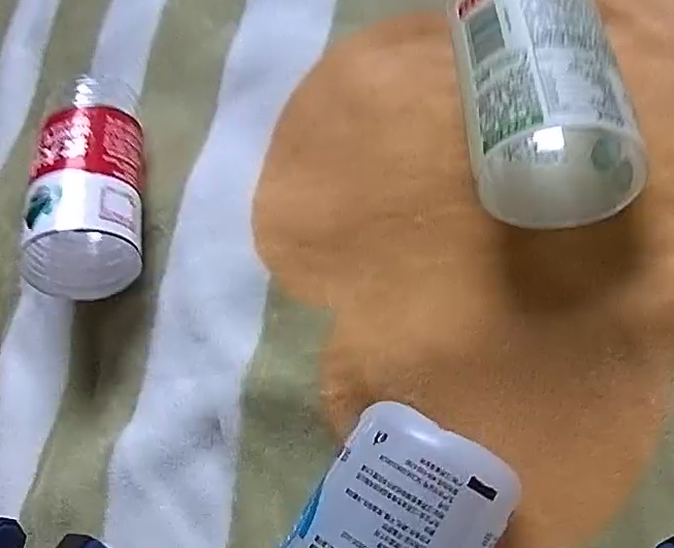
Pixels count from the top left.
Checking: how far is the spot at column 638, row 457 from my camera right now?
[1] 19cm
[2] 8cm
[3] 41cm
1
How far back from the lens is the spot at column 90, row 332?
[1] 20cm
[2] 34cm
[3] 11cm
2
What is the distance between the camera and the spot at column 456, row 139?
[1] 27cm
[2] 58cm
[3] 12cm
[4] 127cm
1
